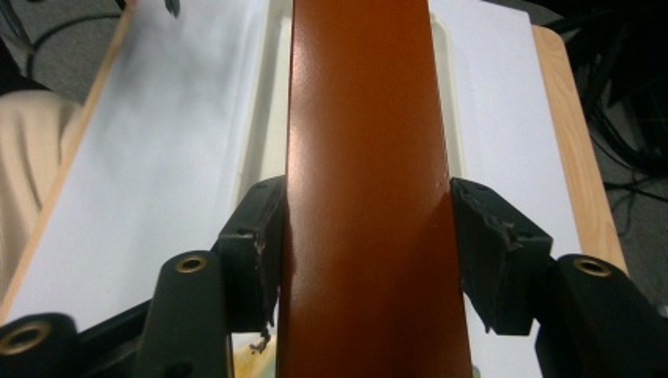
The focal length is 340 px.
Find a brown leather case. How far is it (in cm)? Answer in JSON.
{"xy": [372, 320], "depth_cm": 7.8}
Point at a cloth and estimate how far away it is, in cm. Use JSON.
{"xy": [38, 114], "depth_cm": 34.0}
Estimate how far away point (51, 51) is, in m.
0.976
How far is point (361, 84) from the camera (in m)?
0.096
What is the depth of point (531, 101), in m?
0.430
